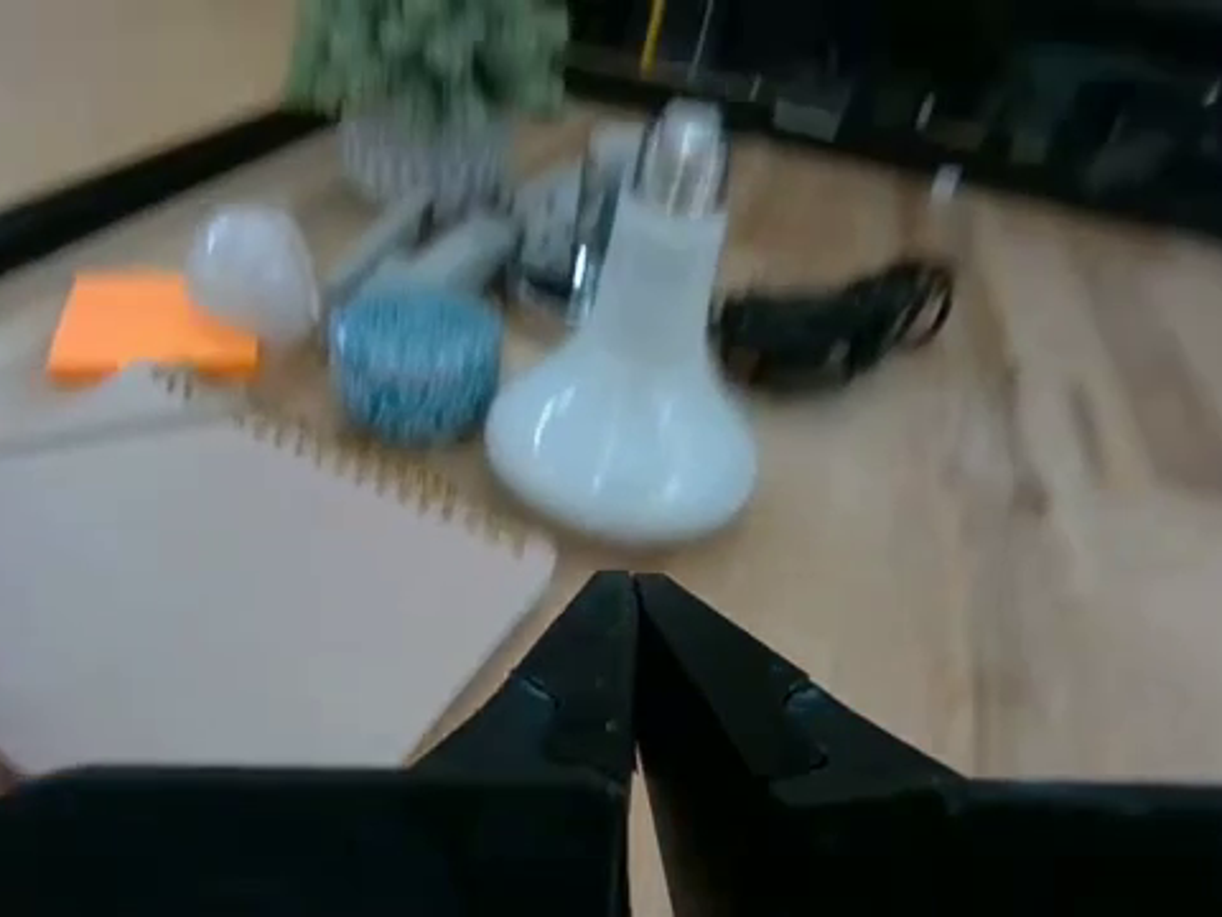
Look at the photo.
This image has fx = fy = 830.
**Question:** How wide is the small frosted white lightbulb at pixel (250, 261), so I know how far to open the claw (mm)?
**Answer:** 53 mm.

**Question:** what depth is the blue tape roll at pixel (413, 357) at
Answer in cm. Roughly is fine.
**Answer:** 28 cm.

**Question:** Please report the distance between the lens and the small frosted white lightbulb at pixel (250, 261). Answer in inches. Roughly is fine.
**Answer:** 12 in.

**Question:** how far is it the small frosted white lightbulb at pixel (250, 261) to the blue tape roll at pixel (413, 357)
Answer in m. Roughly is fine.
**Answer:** 0.08 m.

